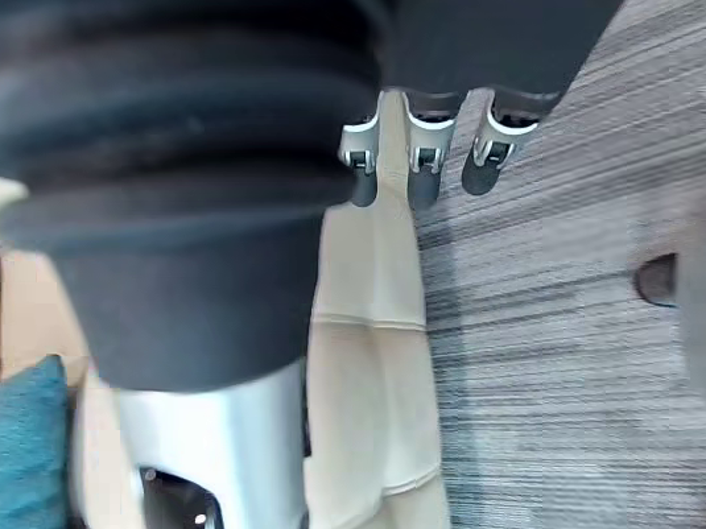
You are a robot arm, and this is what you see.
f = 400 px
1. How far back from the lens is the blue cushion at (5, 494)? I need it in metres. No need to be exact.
The camera is 0.39 m from the blue cushion at (5, 494).
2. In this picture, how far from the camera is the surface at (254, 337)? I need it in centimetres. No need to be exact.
6 cm, roughly.
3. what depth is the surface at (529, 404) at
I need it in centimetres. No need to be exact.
Approximately 57 cm.
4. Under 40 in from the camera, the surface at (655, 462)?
yes
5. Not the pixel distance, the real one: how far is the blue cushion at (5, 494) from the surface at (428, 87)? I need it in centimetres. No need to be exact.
Straight line: 55 cm.
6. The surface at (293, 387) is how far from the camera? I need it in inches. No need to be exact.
Close to 3 in.
